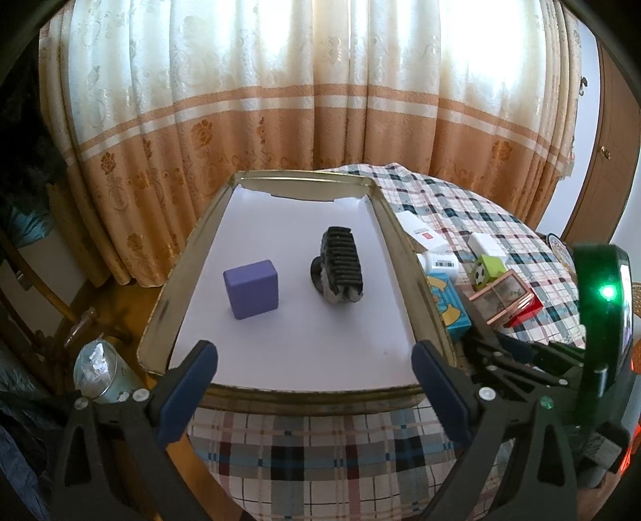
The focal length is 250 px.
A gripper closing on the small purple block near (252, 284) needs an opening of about 4 cm.
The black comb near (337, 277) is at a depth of 18 cm.
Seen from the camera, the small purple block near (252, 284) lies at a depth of 17 cm.
